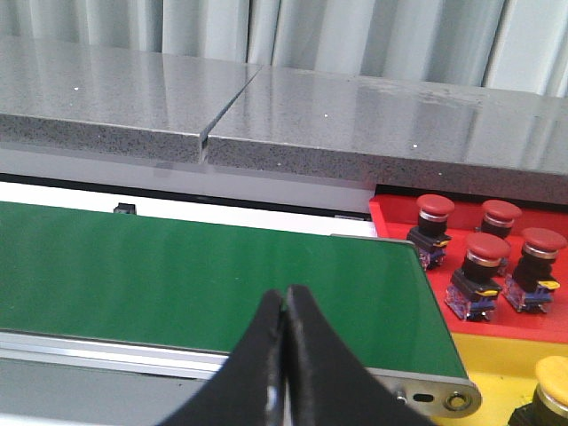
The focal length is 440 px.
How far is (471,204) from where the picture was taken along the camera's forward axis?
1.802 ft

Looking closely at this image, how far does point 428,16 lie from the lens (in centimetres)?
105.2

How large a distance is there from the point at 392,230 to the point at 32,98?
509mm

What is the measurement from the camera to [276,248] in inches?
14.14

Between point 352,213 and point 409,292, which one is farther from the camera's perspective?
point 352,213

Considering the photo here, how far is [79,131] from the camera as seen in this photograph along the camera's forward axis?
53.2cm

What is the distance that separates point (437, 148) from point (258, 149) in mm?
233

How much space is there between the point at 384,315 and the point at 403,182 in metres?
0.270

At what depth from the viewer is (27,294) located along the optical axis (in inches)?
11.11

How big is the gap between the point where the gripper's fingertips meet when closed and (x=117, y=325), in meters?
0.185

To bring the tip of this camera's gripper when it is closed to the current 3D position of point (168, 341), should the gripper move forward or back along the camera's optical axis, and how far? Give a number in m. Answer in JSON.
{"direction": "forward", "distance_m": 0.141}

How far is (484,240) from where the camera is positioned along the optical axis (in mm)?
385

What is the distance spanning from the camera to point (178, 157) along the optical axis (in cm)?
53.8

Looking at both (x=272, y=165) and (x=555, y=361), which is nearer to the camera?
(x=555, y=361)

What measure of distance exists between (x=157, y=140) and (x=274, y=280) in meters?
0.286

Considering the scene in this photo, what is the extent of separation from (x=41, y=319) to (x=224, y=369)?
0.760ft

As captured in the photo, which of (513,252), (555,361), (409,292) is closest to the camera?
(555,361)

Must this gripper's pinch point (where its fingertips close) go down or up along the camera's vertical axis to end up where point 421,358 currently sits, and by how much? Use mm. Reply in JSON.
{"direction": "down", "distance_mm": 62}

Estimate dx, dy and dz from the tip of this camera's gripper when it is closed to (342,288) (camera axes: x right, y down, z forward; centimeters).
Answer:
(4.1, 3.1, 20.3)

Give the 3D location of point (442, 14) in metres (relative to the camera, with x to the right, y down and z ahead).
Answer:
(0.388, -0.453, 1.062)

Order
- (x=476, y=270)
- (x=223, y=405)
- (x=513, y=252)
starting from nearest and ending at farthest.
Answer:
(x=223, y=405) < (x=476, y=270) < (x=513, y=252)

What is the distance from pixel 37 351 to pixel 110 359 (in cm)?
4.2

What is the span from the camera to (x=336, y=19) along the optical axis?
1.052 m

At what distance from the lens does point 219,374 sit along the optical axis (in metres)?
0.077

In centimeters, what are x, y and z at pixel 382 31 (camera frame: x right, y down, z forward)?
(25.2, -42.5, 109.2)

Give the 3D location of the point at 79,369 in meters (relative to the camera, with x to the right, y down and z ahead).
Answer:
(-0.119, 0.098, 0.260)

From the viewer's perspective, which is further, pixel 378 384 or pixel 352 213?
pixel 352 213
